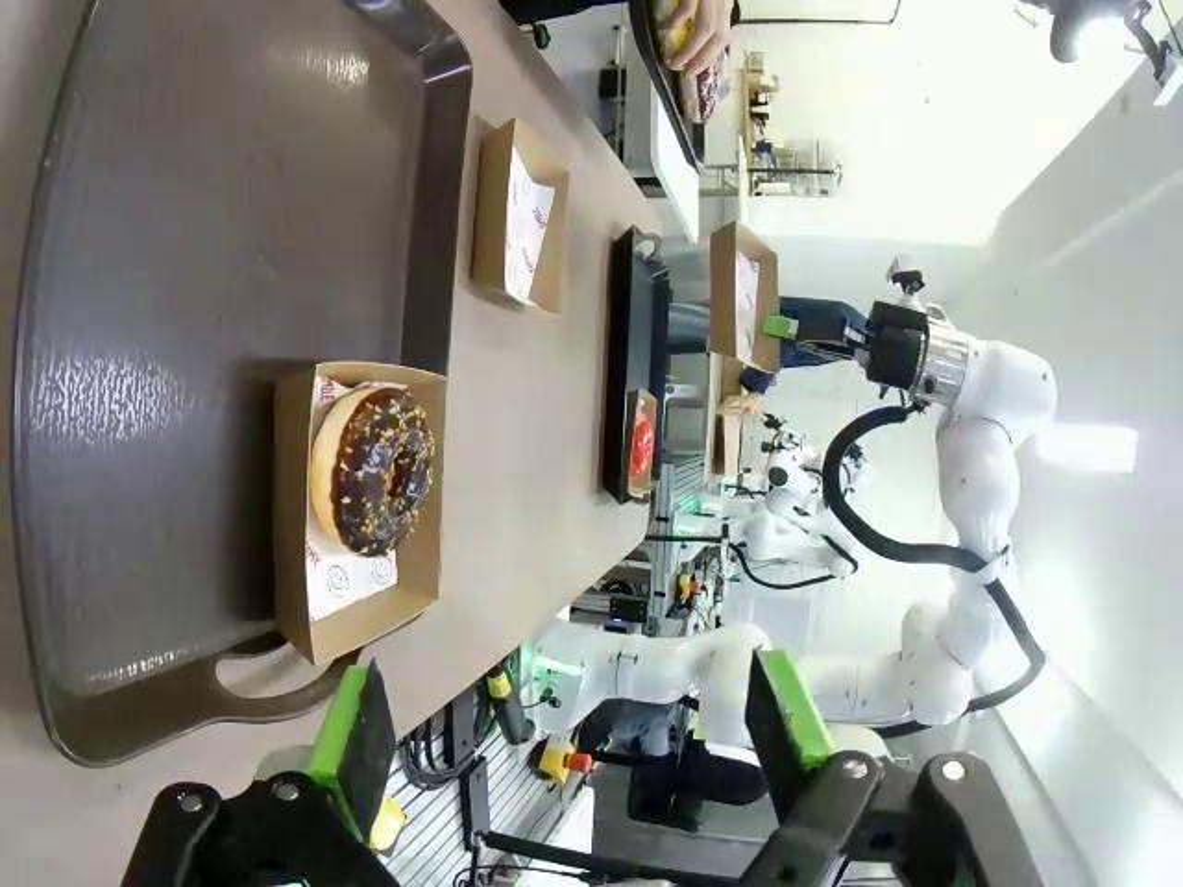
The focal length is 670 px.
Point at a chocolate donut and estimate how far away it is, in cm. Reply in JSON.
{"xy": [376, 442], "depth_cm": 32.5}
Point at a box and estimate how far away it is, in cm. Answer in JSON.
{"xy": [346, 629], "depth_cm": 33.3}
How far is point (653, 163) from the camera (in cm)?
126.9
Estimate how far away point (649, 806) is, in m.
2.965
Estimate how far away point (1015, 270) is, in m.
3.415
